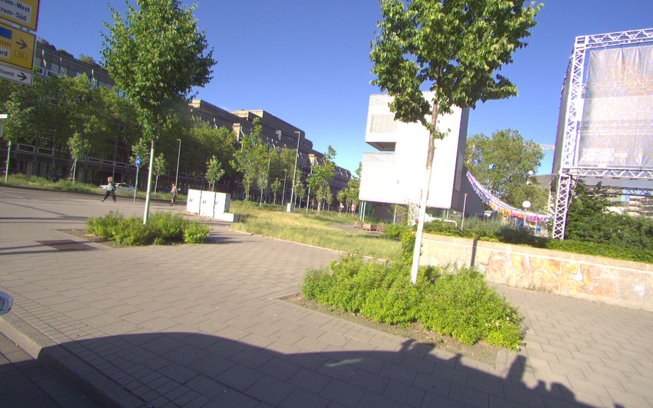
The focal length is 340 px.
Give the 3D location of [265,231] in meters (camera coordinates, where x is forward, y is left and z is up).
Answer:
(12.95, 2.42, -0.66)

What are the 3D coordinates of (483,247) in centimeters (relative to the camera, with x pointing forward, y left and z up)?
(822, -380, -81)

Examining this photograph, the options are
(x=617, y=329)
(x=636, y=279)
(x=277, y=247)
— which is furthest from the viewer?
(x=277, y=247)

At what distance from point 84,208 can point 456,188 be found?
96.0 ft

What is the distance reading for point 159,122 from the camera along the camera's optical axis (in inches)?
346

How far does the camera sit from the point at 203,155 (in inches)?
2907

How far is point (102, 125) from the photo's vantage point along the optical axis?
49.6 metres

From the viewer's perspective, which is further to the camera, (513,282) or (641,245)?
(641,245)

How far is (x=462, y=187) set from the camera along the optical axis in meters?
35.7

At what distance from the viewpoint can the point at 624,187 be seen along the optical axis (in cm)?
1578

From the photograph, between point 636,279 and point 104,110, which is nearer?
point 636,279

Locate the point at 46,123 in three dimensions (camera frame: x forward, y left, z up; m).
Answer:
(48.01, 40.22, 12.27)

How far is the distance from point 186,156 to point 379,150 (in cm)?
4456

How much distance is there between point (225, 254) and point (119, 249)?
7.08 feet

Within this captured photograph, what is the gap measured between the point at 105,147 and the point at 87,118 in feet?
20.0

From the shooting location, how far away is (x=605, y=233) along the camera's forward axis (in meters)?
12.4

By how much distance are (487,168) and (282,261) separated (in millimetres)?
69857

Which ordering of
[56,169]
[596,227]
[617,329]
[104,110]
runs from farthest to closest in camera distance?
[56,169] → [104,110] → [596,227] → [617,329]

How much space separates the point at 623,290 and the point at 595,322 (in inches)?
87.7

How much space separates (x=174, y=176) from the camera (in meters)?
79.1

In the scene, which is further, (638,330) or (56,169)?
(56,169)

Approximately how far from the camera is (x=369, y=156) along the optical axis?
3562 cm

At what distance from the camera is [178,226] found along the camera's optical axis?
8851 mm
